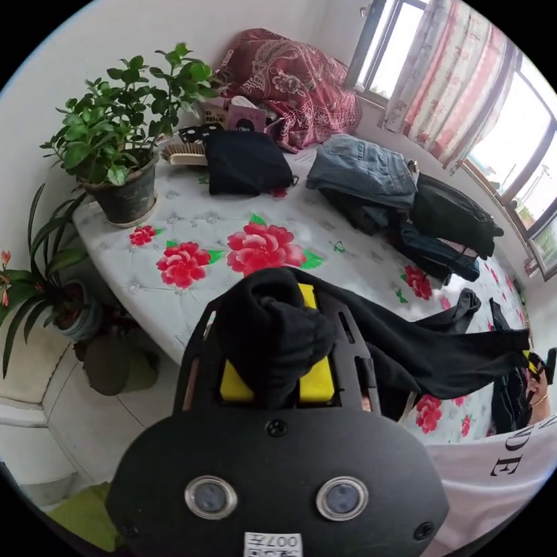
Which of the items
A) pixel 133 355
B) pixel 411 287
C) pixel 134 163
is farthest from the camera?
pixel 133 355

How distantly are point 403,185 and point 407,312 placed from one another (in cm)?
40.7

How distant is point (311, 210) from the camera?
62.7 cm

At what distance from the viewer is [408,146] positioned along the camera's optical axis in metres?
1.166

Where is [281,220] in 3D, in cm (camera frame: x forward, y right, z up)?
(56.6, 0.8, 18.0)

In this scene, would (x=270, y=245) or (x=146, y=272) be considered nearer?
(x=146, y=272)

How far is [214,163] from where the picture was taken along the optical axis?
21.49 inches

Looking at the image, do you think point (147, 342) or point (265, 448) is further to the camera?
point (147, 342)

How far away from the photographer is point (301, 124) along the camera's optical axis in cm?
76.3

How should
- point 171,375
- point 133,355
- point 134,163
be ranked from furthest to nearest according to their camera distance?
point 171,375 → point 133,355 → point 134,163

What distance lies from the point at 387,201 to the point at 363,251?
0.626 ft

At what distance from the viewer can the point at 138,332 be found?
3.329ft

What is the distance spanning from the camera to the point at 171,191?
553mm

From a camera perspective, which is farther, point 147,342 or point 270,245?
point 147,342

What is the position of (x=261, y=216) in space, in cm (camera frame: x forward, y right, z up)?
(56.0, -5.3, 19.3)

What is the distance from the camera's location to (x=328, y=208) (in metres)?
0.660

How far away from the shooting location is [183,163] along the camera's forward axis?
0.573 m

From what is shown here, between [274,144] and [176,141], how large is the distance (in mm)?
472

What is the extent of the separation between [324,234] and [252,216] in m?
0.231

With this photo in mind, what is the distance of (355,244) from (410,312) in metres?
0.286

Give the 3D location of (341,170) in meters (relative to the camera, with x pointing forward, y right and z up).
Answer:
(0.534, 0.205, 0.354)

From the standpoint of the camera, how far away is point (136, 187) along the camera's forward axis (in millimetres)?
360

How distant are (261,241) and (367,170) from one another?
418 mm
